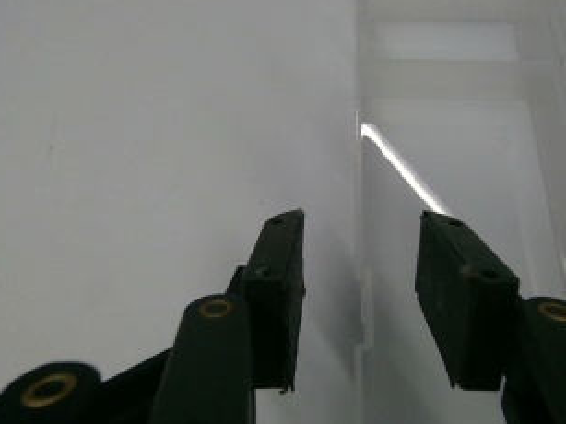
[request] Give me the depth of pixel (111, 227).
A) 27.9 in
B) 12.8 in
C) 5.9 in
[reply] C
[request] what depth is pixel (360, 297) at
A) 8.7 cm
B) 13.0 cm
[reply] B
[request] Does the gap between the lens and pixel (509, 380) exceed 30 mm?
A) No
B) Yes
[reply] B
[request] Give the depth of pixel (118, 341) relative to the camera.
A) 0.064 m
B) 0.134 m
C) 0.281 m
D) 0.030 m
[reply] B
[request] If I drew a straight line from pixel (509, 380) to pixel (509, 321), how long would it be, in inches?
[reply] 0.4 in
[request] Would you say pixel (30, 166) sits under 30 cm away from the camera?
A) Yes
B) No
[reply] A
